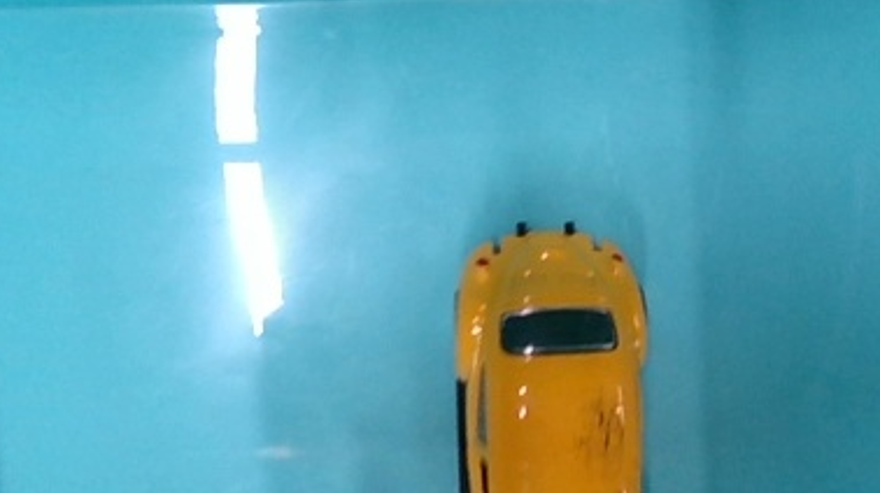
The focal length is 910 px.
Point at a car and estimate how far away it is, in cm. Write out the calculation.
Location: (552, 305)
Edges: (459, 440), (641, 437)
Size in the image = sqrt((641 - 459)^2 + (440 - 437)^2) = 182 px
Real size ≈ 4.2 cm
Distance from the camera = focal length * real size / size in the image = 910 * 4.2 / 182 = 21.0 cm
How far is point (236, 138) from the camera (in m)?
0.223
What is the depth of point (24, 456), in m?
0.226
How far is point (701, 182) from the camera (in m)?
0.235
